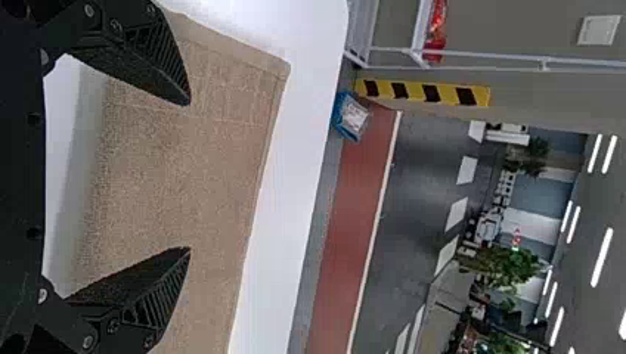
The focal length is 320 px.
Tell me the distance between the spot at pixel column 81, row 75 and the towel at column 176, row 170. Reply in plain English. That's roughly 0.09 m.
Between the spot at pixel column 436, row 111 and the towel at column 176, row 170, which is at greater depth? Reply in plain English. The spot at pixel column 436, row 111 is further.
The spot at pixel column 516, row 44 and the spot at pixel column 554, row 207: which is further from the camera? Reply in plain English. The more distant is the spot at pixel column 554, row 207.
